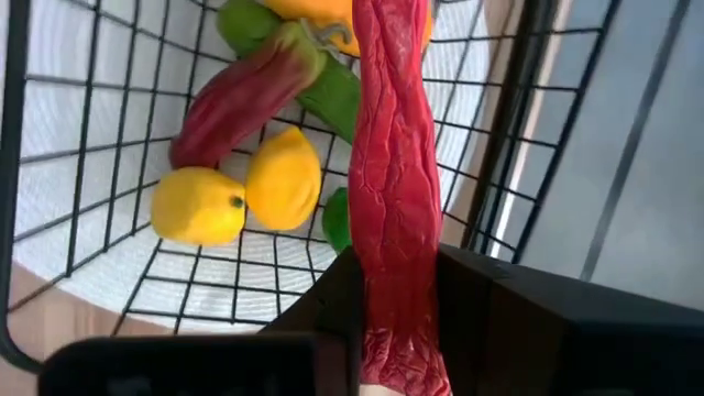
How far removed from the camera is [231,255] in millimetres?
276

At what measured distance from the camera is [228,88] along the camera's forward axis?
19.6cm

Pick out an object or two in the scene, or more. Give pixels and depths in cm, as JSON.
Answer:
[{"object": "red chilli", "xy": [394, 188], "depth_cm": 8.6}, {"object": "dark red pepper", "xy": [243, 97], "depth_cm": 19.6}]

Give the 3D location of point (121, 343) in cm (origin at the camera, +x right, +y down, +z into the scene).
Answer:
(-2.3, 1.4, 3.4)

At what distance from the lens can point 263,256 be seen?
0.283 metres

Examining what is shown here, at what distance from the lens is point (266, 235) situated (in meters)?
0.279

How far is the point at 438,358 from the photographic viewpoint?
0.085m

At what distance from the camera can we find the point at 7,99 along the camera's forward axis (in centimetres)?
19.4

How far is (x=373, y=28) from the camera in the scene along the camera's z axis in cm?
8.5

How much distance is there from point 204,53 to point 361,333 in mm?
227

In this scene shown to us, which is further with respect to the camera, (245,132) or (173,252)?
(173,252)

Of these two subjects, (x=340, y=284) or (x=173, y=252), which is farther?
(x=173, y=252)

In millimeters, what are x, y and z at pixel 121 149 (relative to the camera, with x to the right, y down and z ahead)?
(-158, -34, 235)

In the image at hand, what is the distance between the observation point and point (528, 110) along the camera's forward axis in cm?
31.3

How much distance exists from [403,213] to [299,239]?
21.0cm

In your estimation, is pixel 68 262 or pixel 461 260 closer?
pixel 461 260

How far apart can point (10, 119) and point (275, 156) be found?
144 millimetres
